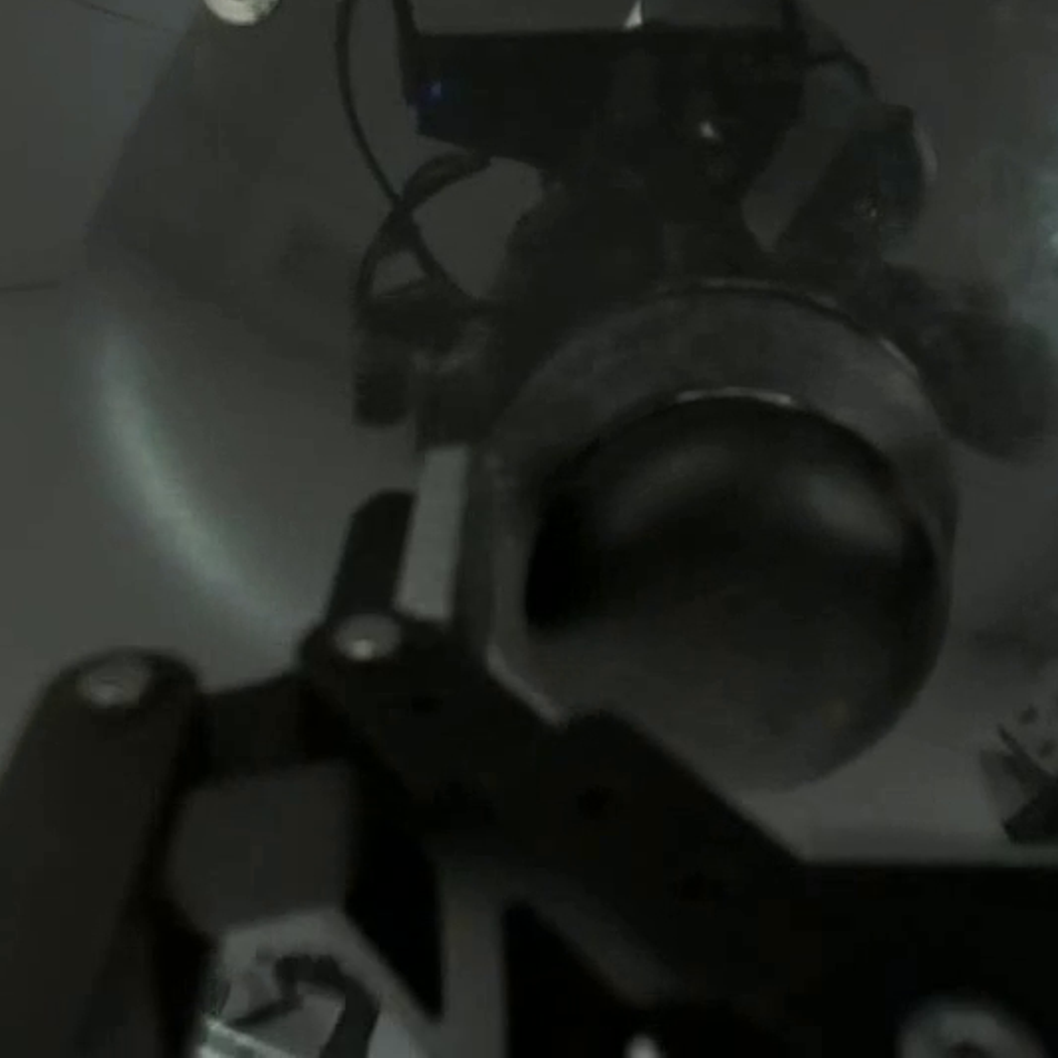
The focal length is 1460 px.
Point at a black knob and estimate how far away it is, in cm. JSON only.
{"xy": [729, 580], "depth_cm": 14.6}
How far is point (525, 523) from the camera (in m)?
0.151
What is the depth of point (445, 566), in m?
0.131
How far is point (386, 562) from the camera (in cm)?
13.5
